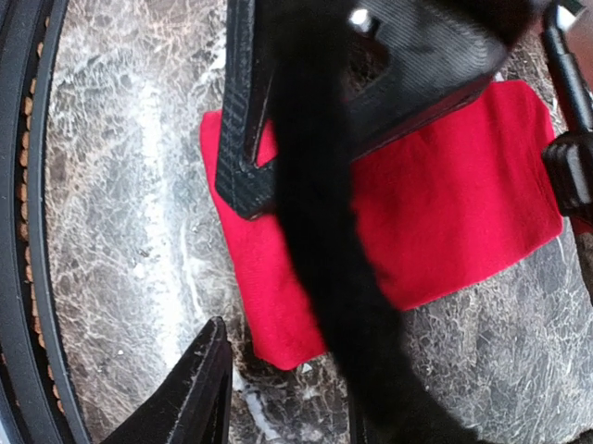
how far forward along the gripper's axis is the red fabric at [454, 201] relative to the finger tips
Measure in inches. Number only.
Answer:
1.9
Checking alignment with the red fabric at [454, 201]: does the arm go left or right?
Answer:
right
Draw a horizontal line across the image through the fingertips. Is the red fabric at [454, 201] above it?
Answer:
yes
